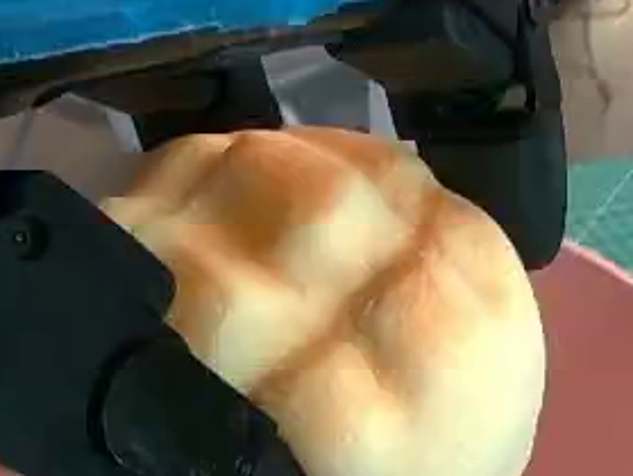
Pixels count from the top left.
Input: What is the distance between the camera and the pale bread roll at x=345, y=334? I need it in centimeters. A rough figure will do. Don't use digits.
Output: twelve centimetres
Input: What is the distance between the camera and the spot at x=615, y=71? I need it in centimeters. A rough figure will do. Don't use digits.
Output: one hundred eighty-two centimetres
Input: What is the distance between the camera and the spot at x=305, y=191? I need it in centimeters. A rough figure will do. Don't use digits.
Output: twelve centimetres
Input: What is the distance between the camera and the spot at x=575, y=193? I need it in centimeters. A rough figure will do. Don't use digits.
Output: forty-seven centimetres
